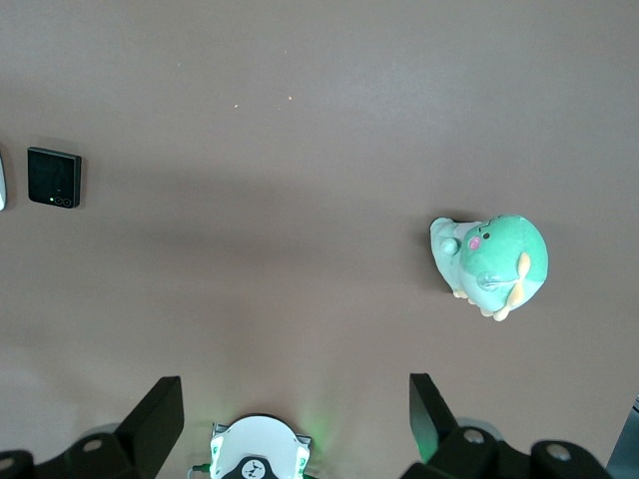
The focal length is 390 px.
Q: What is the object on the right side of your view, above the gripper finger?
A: It is a plush toy in teal and mint green with a pink cheek.
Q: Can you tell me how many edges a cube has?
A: 12 edges
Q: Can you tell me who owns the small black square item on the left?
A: I can't tell who owns it from the photo.
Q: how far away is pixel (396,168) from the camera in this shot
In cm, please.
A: 59.2
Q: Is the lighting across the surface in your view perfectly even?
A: No, the surface has soft shadows and brighter patches, with a faint green glow near the bottom.
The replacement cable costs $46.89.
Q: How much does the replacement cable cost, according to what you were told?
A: $46.89
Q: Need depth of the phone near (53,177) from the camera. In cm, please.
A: 59.0
